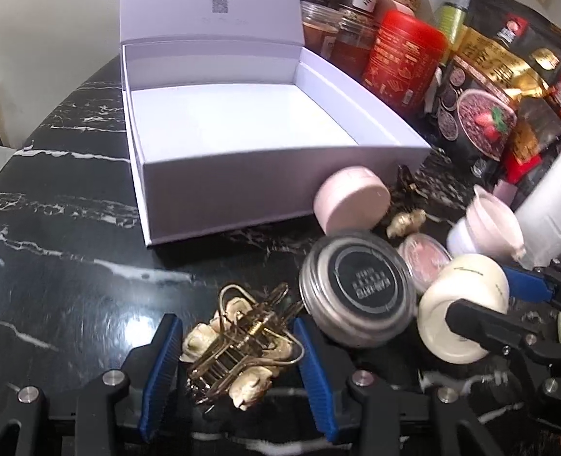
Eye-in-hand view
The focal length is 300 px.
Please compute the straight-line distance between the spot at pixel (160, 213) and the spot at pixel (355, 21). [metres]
0.403
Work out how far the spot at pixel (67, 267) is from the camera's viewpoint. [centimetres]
13.7
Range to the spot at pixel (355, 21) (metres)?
0.352
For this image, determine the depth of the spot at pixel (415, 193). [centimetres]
20.4
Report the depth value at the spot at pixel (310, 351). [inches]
3.8
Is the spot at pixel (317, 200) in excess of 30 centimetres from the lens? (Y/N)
N
